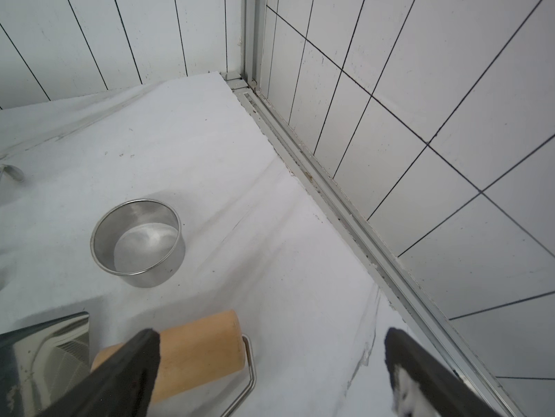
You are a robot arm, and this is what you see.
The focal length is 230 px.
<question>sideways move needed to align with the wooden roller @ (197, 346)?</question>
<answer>left: 5.1 cm</answer>
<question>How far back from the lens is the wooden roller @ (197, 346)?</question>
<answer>about 15.3 cm</answer>
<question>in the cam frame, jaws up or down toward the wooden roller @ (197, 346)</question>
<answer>down</answer>
